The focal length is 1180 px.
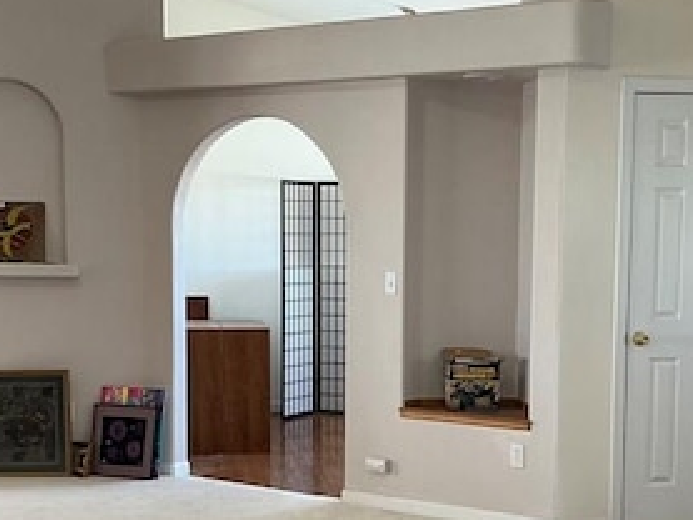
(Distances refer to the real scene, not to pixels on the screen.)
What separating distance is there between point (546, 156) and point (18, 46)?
329 cm

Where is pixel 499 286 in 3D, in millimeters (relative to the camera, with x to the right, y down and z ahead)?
(819, 142, 6292)

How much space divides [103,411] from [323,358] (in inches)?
121

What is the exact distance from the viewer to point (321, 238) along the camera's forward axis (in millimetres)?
9918

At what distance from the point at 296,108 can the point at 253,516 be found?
2180mm

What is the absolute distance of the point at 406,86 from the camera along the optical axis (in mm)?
6022

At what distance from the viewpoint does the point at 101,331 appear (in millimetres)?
7055

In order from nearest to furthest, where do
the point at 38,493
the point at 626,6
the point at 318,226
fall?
the point at 626,6
the point at 38,493
the point at 318,226

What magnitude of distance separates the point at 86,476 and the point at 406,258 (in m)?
2.37

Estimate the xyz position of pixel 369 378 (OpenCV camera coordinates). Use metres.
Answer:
(0.12, 0.63, 6.20)

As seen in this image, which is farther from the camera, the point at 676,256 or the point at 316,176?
the point at 316,176

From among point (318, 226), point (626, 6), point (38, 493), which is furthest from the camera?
point (318, 226)

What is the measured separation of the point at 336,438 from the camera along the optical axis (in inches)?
333

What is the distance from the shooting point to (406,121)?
604 centimetres

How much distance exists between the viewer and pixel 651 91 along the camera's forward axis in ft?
17.7

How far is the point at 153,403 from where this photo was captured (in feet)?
22.7

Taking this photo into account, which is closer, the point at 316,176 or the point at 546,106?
the point at 546,106

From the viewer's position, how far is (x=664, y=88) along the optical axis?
213 inches

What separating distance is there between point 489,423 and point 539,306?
648mm

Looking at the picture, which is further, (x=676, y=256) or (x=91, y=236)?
(x=91, y=236)

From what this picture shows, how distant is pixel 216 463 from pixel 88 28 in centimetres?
274

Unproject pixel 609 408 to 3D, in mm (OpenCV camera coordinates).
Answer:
(1229, 694, 5408)

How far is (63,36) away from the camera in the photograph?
706cm
